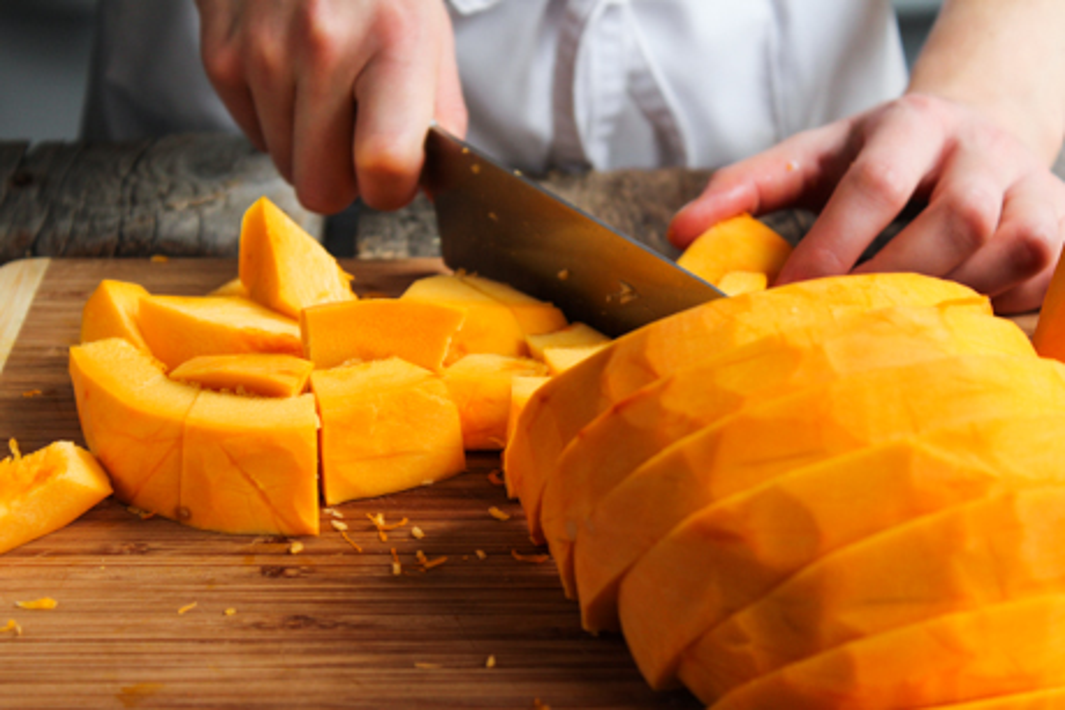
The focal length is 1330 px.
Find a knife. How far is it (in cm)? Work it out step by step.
Position in the image: (547, 243)
Edges: (422, 174), (679, 311)
Size in the image = √((679 − 422)² + (311 − 174)²) = 291 px
Physical size ≈ 12.1 cm
Distance = focal length × physical size / size in the image = 1330 × 12.1 / 291 = 55.3 cm
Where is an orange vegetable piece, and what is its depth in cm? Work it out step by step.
Position in the image: (380, 331)
Edges: (302, 334), (461, 324)
Size in the image = √((461 − 302)² + (334 − 324)²) = 159 px
Physical size ≈ 6.0 cm
Distance = focal length × physical size / size in the image = 1330 × 6.0 / 159 = 50.2 cm
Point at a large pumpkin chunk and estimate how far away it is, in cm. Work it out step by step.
Position in the image: (214, 327)
Edges: (140, 324), (297, 331)
Size in the image = √((297 − 140)² + (331 − 324)²) = 157 px
Physical size ≈ 6.0 cm
Distance = focal length × physical size / size in the image = 1330 × 6.0 / 157 = 50.8 cm
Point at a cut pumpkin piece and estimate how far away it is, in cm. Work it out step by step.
Position in the image: (739, 389)
Edges: (526, 500), (1003, 320)
Size in the image = √((1003 − 526)² + (500 − 320)²) = 510 px
Physical size ≈ 15.1 cm
Distance = focal length × physical size / size in the image = 1330 × 15.1 / 510 = 39.4 cm
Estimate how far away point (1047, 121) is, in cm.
67.8
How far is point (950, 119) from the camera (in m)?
0.616
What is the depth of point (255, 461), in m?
0.456
